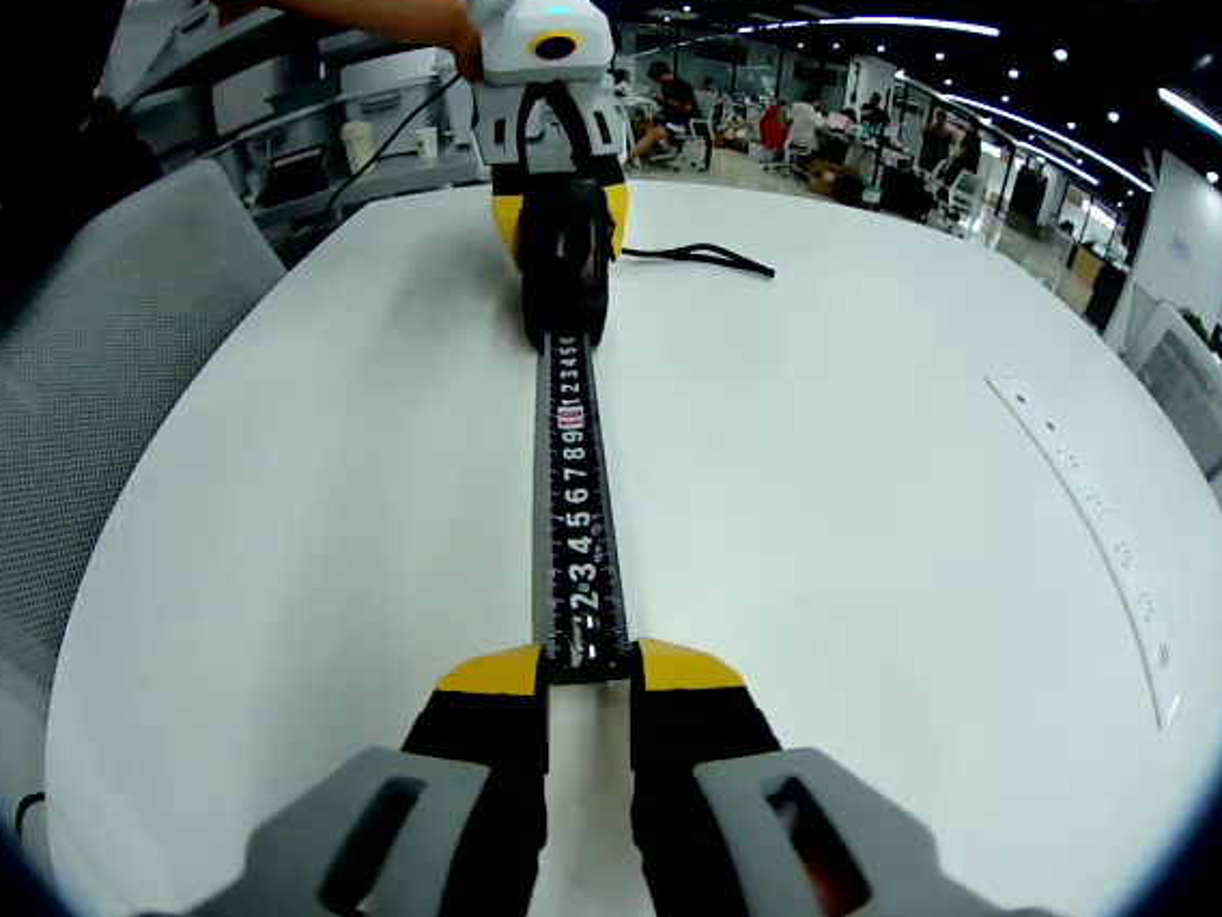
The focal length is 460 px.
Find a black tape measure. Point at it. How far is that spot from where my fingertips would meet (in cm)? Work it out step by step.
Where the fingertips would meet: pixel (609, 638), depth ≈ 12.5 cm
Black tape measure: pixel (584, 636), depth ≈ 11.8 cm
Forward = object depth - fingertip depth = 11.8 - 12.5 = -0.7 cm
Right of the fingertips ≈ -0.7 cm
Down from the fingertips ≈ -0.5 cm
Distance = √(forward² + right² + down²) = √((-0.7)² + (-0.7)² + (-0.5)²) = 1.1 cm
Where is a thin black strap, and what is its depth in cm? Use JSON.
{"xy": [700, 252], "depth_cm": 35.2}
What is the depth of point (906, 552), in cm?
14.9
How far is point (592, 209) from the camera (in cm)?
20.6
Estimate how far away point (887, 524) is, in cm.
16.0
